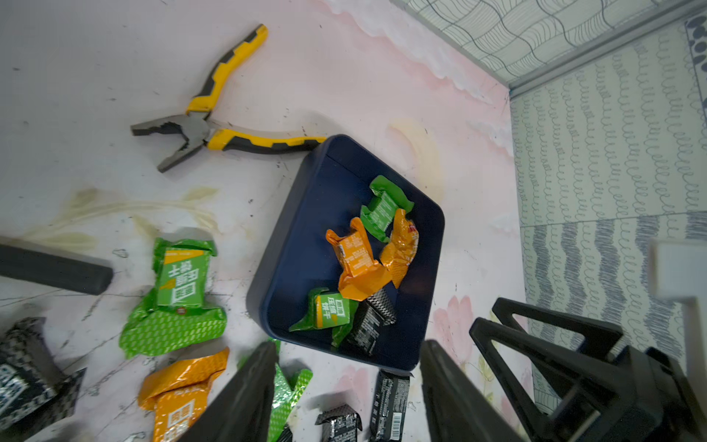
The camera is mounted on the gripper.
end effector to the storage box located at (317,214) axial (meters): 0.193
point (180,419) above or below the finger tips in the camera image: below
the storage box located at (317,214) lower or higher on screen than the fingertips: higher
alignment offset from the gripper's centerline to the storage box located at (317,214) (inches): left by 1.4 / down by 1.6
